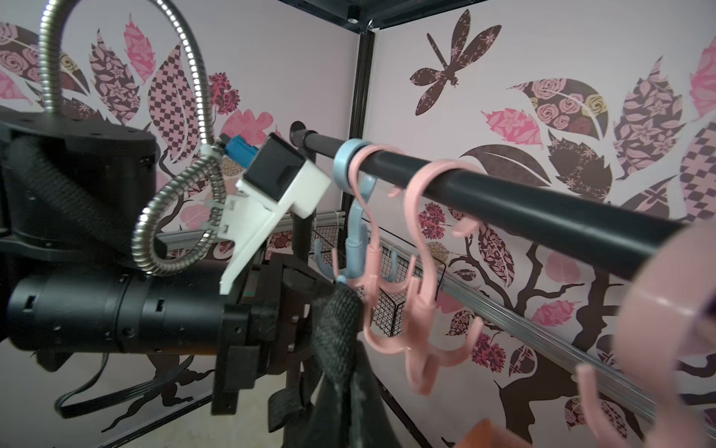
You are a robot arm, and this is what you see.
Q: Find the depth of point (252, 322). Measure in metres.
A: 0.143 m
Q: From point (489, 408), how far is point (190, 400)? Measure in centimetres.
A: 79.1 cm
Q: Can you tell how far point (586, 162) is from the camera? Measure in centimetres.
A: 39.2 cm
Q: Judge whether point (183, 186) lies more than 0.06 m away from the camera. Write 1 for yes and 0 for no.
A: 1
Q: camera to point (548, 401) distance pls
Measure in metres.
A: 0.477 m
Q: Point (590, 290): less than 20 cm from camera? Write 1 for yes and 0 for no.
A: 0
